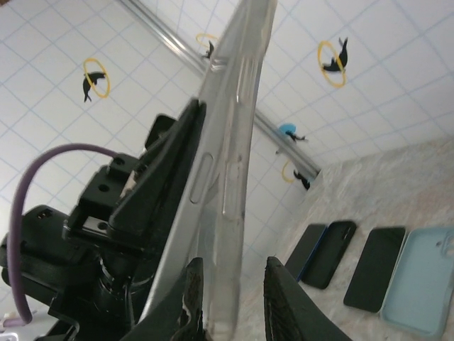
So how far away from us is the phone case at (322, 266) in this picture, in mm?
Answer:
529 mm
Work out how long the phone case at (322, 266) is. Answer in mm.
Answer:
149 mm
